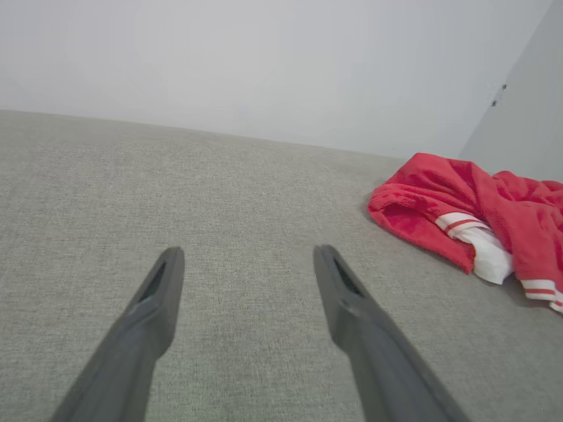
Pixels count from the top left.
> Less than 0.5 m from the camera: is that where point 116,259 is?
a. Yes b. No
a
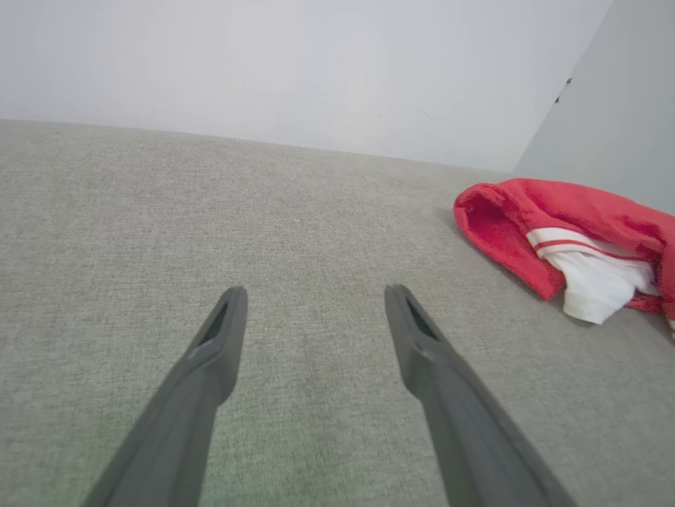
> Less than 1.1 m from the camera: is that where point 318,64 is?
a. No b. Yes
b
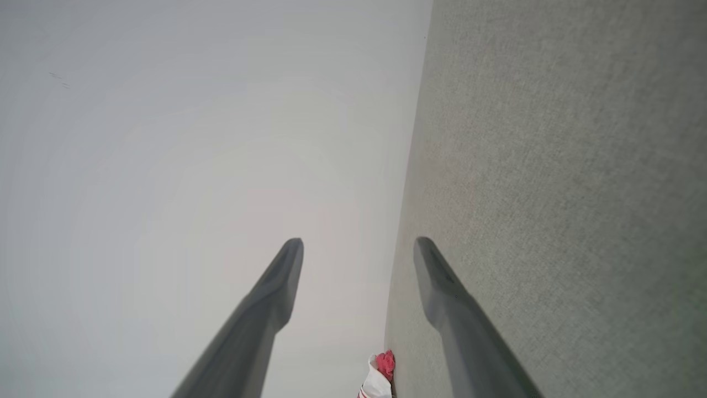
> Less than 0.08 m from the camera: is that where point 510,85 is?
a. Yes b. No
b
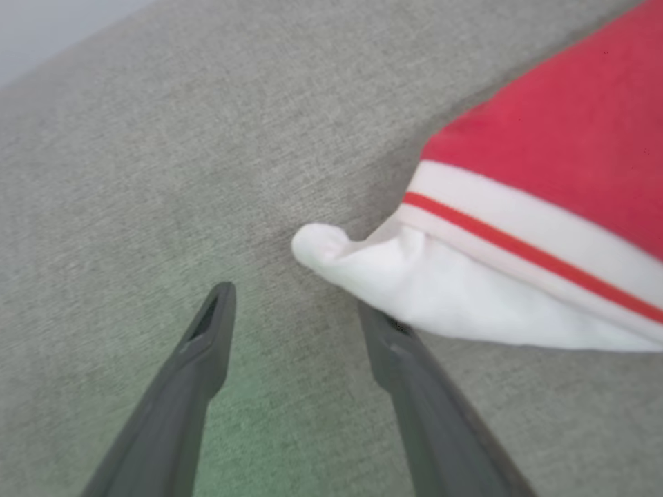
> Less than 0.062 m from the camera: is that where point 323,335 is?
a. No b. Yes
a
